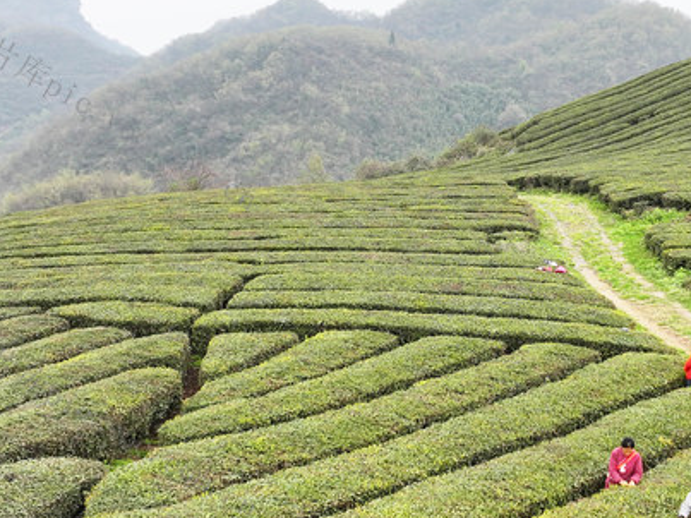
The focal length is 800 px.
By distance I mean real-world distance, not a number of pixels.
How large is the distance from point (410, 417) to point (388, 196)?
85.0ft

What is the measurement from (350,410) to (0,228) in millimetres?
28167

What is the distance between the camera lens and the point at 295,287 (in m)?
26.9

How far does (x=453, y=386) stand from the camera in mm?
18702

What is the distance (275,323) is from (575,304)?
8.98 m

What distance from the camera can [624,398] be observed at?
17.6 metres

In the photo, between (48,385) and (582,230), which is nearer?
(48,385)

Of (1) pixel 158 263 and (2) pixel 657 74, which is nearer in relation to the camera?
(1) pixel 158 263

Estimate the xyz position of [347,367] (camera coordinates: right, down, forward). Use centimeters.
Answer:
(17, 274, 2048)

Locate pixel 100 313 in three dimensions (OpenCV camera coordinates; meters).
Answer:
(-6.59, 1.56, 24.69)

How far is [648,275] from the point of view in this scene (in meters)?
28.8

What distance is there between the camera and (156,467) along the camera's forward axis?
16.0m

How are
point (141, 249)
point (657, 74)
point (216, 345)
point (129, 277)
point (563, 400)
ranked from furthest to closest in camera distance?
point (657, 74) → point (141, 249) → point (129, 277) → point (216, 345) → point (563, 400)

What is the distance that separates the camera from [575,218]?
38.3 m

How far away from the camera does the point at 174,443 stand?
1755cm

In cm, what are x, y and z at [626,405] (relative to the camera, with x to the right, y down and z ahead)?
(645, 339, 1748)

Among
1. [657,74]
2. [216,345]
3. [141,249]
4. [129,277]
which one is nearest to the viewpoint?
[216,345]

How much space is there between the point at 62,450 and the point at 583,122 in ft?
192

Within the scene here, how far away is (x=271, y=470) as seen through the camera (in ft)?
52.1

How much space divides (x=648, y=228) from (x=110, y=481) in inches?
996

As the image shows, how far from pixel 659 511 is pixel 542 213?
91.9 ft

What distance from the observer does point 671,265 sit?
28.5 metres

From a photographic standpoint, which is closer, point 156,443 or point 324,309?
point 156,443
